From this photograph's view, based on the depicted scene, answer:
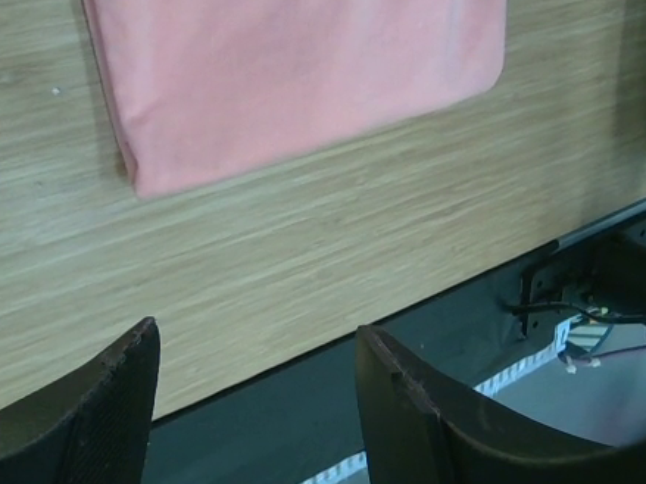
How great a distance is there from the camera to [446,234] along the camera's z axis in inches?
16.66

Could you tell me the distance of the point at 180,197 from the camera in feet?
0.97

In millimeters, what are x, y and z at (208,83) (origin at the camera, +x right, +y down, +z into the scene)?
(-52, -71, 257)

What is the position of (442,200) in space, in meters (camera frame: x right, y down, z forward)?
(0.081, -0.028, 0.408)

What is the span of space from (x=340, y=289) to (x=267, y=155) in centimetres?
13.3

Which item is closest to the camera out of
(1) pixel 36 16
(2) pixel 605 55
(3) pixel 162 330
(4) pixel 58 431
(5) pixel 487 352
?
(4) pixel 58 431

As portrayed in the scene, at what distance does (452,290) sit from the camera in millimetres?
449

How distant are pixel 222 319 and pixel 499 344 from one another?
27.0 cm

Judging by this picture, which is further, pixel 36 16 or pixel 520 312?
pixel 520 312

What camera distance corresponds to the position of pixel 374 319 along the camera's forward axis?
16.23 inches

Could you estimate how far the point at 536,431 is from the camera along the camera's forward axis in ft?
0.26

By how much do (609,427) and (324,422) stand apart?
437mm

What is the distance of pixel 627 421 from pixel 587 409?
107 millimetres

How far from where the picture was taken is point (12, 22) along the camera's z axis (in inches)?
8.99

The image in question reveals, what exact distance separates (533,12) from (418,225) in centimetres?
15.8

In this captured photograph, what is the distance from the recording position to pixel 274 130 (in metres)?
0.28

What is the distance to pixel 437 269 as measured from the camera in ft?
1.42

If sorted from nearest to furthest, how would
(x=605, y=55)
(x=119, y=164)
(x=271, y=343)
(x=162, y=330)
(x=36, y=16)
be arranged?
(x=36, y=16), (x=119, y=164), (x=162, y=330), (x=271, y=343), (x=605, y=55)

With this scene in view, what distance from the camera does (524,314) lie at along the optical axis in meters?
0.50

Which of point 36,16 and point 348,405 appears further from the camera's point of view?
point 348,405

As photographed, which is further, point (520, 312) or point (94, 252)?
point (520, 312)

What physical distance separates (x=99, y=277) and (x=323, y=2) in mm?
173

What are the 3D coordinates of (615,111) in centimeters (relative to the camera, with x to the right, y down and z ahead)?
(23.4, -10.5, 48.6)
